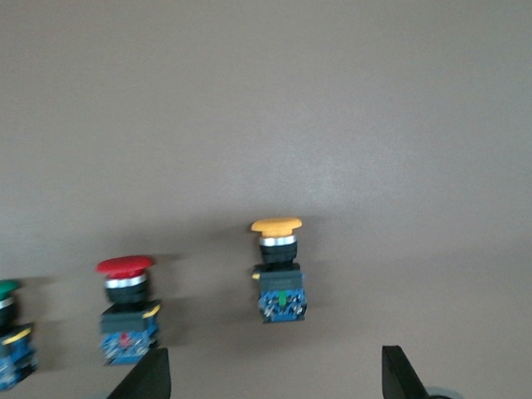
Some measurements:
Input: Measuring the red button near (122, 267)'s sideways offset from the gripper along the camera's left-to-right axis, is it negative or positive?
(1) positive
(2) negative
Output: (2) negative
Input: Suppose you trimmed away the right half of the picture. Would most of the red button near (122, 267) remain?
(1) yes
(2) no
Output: (1) yes
